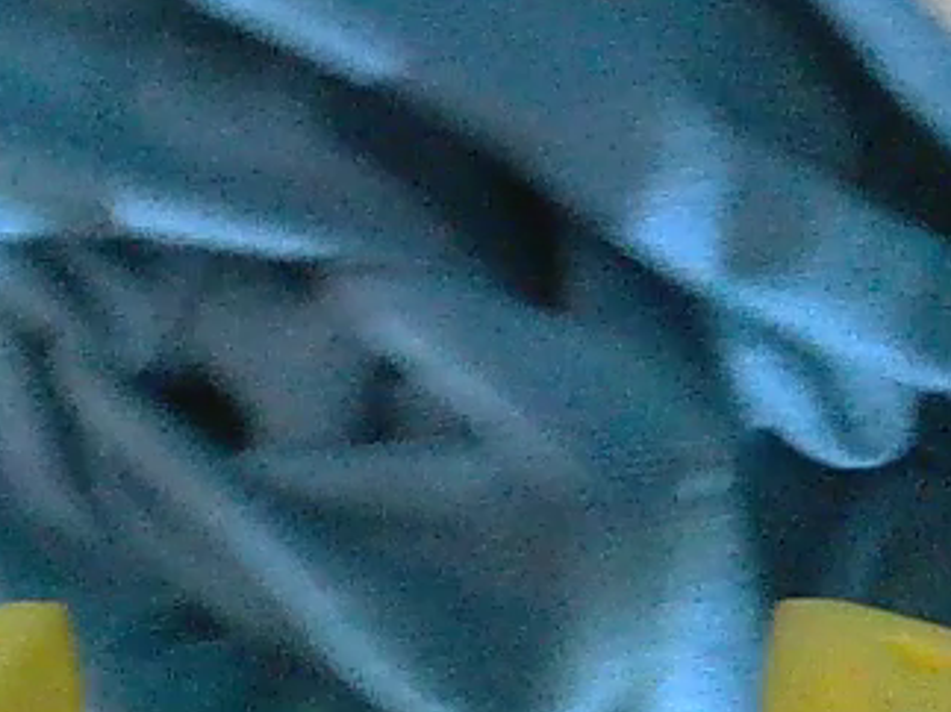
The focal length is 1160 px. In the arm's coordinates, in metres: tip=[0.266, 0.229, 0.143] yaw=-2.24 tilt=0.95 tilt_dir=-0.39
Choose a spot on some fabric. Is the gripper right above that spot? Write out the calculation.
Fabric: pixel (381, 513)
Where the gripper would land: (512, 680)
Error right in the image ≈ -0.012 m
Error up in the image ≈ 0.017 m
Image right, in the arm's axes = (cos(yaw), sin(yaw)) = (cos(-2.24), sin(-2.24)) = (-0.620, -0.784)
Image up, in the arm's axes = (-sin(yaw), cos(yaw)) = (0.784, -0.620)
Move = error right * image right + error up * image up = -0.012 * (-0.620, -0.784) + 0.017 * (0.784, -0.620) = (0.021, -0.001) m
Target = tip + move = (0.266, 0.229) + (0.021, -0.001) = (0.287, 0.228) m
Length of the move = sqrt(0.021^2 + (-0.001)^2) = 0.021 m
Lined up (within 0.02 m)? 0.021 >= 0.02, so no
